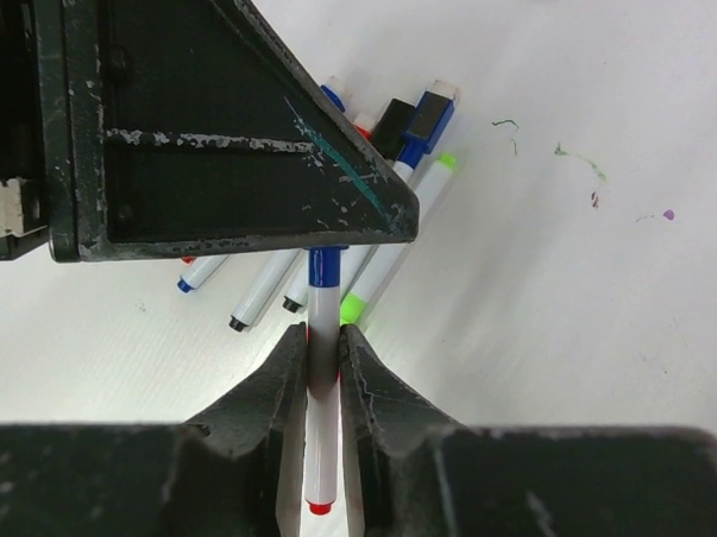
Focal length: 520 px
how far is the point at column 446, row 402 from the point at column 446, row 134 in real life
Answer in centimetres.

It's about 11.5 centimetres.

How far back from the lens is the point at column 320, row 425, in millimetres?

Estimated at 141 millimetres.

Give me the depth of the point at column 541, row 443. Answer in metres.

About 0.035 metres.

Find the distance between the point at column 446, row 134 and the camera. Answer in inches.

It's 9.1 inches away.

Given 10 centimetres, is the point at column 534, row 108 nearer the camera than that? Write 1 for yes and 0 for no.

0

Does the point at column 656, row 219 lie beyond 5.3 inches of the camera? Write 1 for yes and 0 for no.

1

